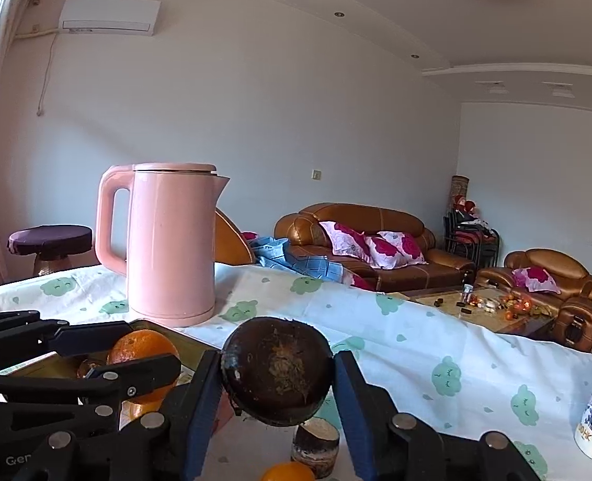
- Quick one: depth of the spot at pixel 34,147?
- 1.728 m
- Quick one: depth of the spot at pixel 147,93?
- 2.134 m
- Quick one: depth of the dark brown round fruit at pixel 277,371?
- 0.102 m
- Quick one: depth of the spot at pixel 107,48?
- 1.867 m
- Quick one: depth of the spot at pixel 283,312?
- 0.475 m
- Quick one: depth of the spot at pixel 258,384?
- 0.098 m
